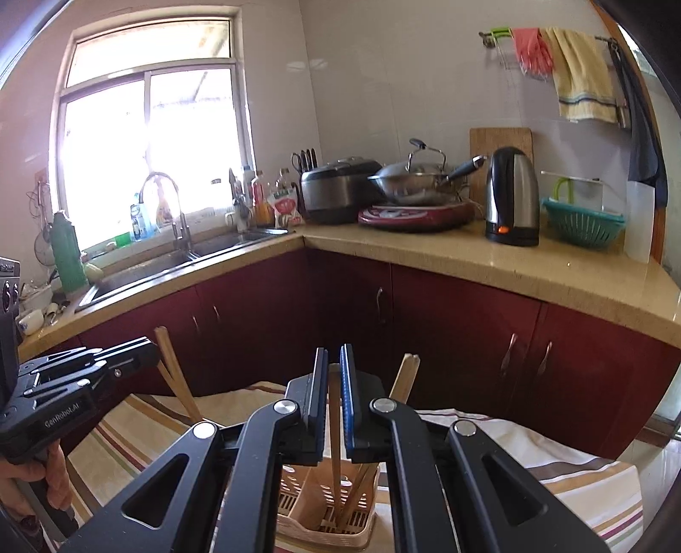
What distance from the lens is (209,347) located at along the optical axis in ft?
2.323

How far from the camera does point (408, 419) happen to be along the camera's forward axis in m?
0.074

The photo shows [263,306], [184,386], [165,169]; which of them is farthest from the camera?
[165,169]

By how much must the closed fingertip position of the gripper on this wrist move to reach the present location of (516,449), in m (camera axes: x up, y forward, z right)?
(-0.199, 0.132, 0.273)

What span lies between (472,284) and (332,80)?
1.418 meters

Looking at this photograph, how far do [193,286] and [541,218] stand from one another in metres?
1.052

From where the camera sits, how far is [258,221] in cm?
114.6

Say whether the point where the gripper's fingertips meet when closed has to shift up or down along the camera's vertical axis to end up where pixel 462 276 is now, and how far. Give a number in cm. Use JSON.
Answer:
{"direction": "up", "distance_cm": 6.5}

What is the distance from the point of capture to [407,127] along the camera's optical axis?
964mm

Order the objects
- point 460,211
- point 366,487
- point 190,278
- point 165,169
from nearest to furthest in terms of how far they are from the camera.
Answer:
point 366,487 → point 190,278 → point 460,211 → point 165,169

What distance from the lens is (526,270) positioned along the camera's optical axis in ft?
1.168

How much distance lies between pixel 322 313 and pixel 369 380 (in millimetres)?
816

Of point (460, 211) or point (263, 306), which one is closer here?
point (460, 211)

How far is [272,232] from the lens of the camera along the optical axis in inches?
39.03

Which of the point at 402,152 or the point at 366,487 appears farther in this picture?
the point at 402,152

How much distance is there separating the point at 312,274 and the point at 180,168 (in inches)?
36.69

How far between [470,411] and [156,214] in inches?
56.19

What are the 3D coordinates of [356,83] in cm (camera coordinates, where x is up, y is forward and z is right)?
(109.2, 103.8, 12.9)

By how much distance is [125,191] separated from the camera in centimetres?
89.3

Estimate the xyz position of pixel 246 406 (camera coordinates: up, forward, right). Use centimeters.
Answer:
(-21.8, 44.0, -16.3)

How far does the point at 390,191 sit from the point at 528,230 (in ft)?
1.405

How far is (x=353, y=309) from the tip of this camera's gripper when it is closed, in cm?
64.7

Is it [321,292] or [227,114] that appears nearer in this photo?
[321,292]

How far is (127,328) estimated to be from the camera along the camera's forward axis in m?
0.535

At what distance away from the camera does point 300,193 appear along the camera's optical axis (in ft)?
3.619

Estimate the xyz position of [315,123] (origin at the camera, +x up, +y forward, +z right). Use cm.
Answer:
(104.6, 137.3, -10.6)

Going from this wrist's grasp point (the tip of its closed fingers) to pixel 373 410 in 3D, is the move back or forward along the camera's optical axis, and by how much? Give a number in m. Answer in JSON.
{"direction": "back", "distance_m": 0.047}
